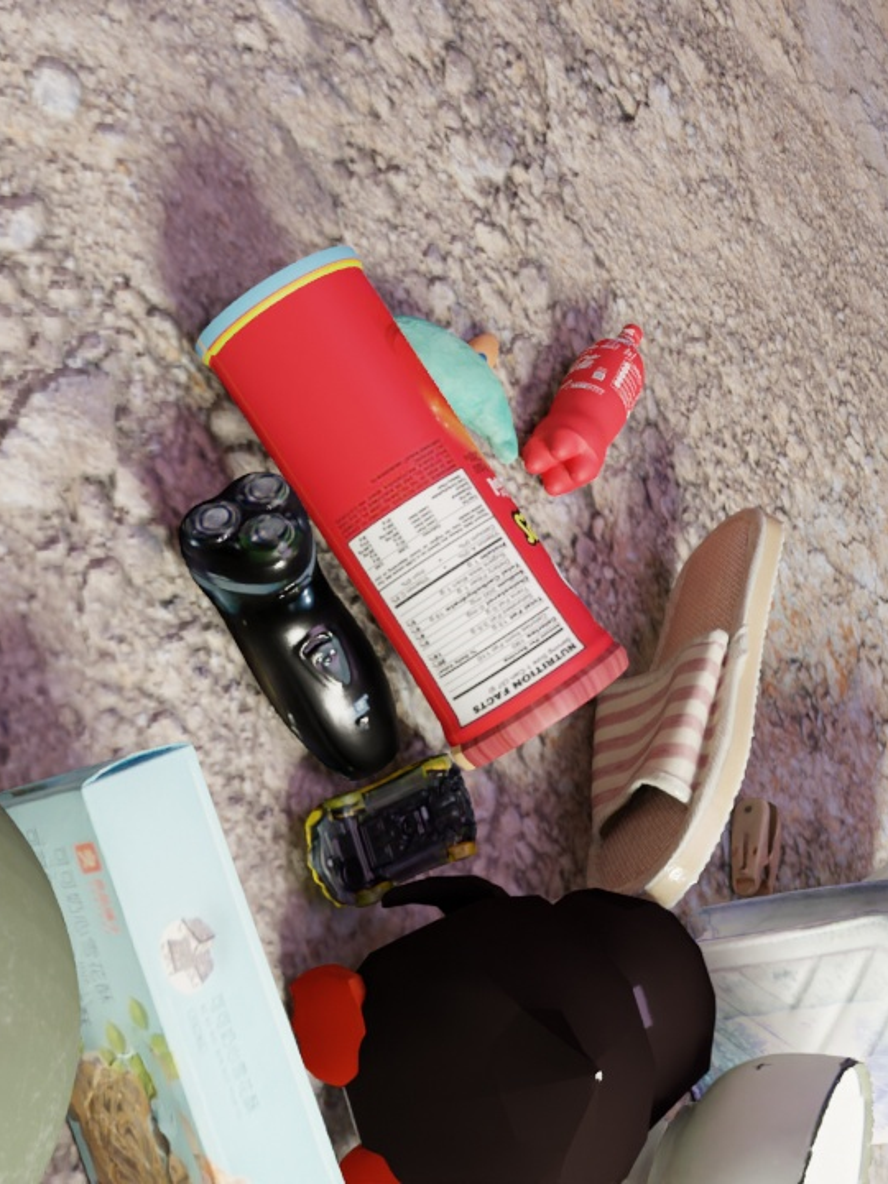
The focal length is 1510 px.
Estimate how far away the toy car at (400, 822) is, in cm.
65.8
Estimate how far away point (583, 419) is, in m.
0.825
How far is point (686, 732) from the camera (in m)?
0.760
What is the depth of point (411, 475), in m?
0.603
